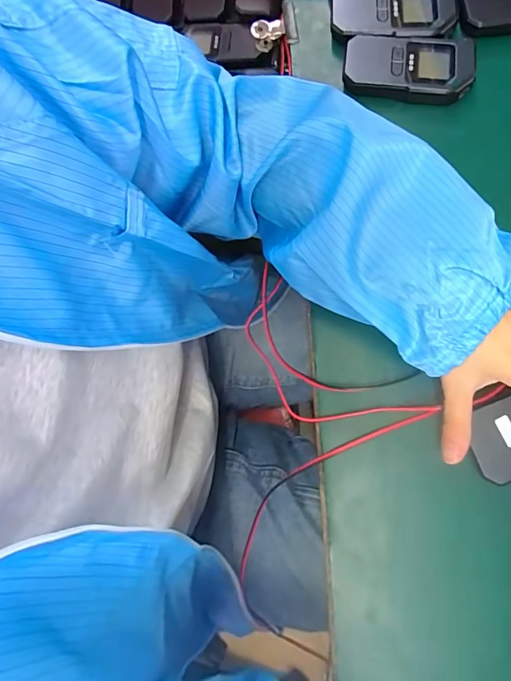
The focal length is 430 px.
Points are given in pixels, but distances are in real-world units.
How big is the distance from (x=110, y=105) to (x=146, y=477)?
0.843 ft

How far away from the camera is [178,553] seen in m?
0.360

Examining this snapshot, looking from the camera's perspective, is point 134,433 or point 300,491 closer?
point 134,433

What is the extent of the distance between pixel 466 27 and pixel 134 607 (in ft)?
1.703

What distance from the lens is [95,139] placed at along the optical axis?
0.246 meters

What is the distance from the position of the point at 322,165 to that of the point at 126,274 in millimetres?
152

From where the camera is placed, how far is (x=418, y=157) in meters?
0.256

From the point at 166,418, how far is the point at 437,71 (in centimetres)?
37.4

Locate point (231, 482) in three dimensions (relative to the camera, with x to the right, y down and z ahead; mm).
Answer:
(-13, 137, 487)

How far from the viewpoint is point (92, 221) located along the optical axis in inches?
9.97

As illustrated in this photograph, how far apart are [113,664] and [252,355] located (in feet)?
1.025

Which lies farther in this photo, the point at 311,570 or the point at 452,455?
the point at 311,570

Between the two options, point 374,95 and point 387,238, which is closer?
point 387,238

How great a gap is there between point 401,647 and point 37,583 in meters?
0.224

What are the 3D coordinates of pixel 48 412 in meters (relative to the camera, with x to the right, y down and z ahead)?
(-0.107, 0.033, 0.274)

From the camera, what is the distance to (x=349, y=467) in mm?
328

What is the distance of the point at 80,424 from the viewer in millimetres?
315

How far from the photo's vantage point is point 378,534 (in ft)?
1.041

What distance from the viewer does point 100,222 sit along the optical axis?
0.255 m

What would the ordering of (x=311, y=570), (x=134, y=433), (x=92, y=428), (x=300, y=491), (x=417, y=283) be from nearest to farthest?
1. (x=417, y=283)
2. (x=92, y=428)
3. (x=134, y=433)
4. (x=311, y=570)
5. (x=300, y=491)

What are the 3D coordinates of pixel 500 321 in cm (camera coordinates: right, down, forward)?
(15.9, -1.4, 24.6)

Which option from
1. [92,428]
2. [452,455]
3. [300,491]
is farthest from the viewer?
[300,491]

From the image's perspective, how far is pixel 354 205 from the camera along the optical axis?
0.835ft
